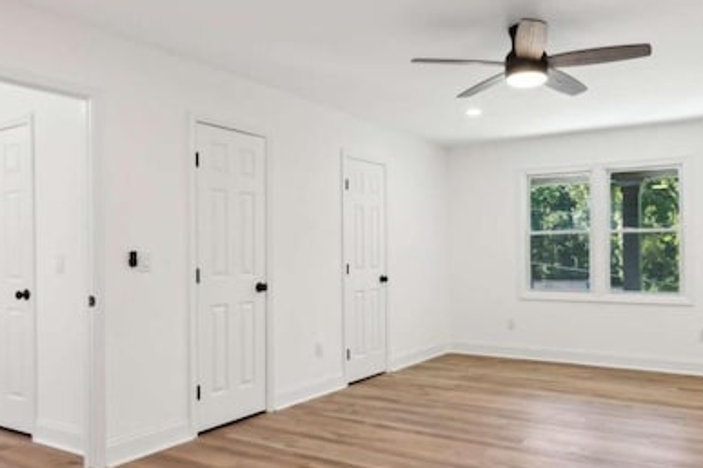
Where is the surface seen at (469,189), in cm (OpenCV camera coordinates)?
(146, -54, 704)

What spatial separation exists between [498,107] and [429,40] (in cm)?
171

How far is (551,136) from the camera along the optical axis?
638 centimetres

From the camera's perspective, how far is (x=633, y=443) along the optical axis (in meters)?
3.52

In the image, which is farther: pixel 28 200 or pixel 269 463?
pixel 28 200

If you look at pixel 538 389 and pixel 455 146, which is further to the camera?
pixel 455 146

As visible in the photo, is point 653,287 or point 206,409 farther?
point 653,287

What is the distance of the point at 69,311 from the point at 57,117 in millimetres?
1247

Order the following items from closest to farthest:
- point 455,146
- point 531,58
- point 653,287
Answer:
point 531,58 → point 653,287 → point 455,146

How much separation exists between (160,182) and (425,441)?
2413mm

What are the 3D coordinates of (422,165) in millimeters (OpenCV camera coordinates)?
(838, -784, 6719)

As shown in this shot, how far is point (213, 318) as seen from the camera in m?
4.24

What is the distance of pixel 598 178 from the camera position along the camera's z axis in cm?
611

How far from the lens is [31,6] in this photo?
11.0 feet

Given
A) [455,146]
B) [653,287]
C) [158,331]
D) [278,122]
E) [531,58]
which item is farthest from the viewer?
[455,146]

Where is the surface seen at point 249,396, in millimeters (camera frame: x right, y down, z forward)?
(-749, 1232, 4498)

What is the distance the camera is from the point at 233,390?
14.3 ft

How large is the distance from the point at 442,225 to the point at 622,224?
2.11 m

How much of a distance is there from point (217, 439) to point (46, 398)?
1.13 m

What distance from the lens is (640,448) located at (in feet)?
11.2

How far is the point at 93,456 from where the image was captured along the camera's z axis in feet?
11.6

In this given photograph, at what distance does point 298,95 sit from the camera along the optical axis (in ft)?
16.3

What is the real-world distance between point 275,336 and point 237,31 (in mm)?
2287
